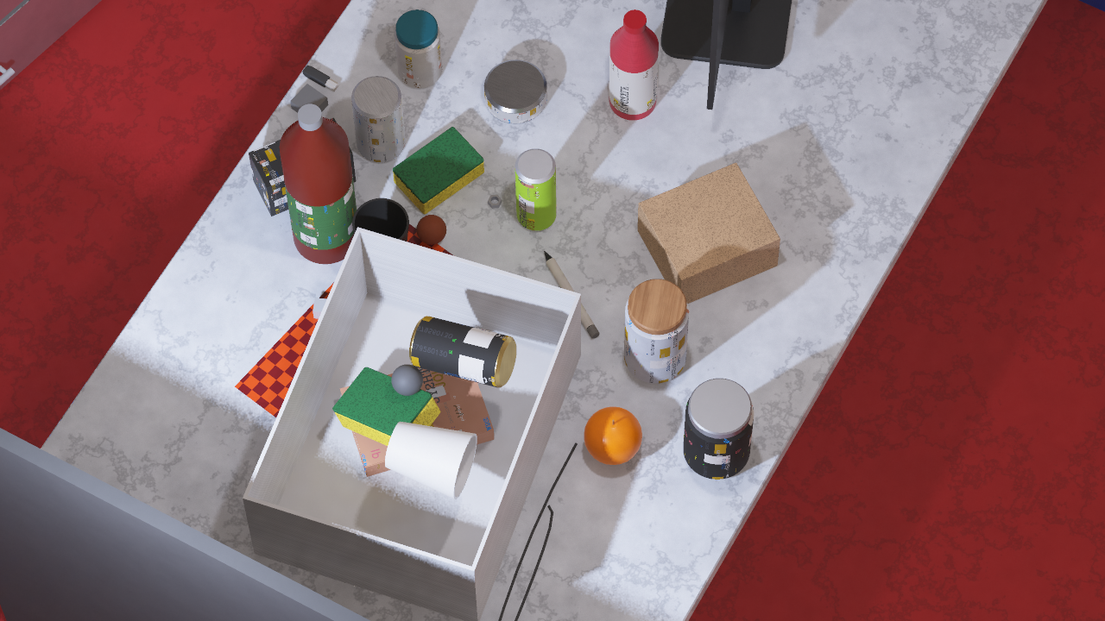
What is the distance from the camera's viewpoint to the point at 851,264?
173.85 inches

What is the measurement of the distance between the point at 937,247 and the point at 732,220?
2.777 feet

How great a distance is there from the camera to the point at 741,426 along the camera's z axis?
4161 mm

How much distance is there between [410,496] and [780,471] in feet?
2.85

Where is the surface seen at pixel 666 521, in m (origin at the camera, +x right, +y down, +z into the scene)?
(0.144, 0.268, 4.245)

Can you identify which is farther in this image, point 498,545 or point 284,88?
point 284,88

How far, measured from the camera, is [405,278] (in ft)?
14.18

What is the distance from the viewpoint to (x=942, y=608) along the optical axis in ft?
15.91

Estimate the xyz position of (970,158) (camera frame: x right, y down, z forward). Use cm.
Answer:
(65.1, -23.7, 520.3)

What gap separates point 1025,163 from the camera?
5198 millimetres

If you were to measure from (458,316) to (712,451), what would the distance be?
40.3cm

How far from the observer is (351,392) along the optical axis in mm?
4251

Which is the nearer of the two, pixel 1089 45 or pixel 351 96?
pixel 351 96

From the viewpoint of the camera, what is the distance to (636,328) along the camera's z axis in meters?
4.22

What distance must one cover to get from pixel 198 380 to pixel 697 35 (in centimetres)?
84.0

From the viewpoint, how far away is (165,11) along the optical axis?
5.34 meters
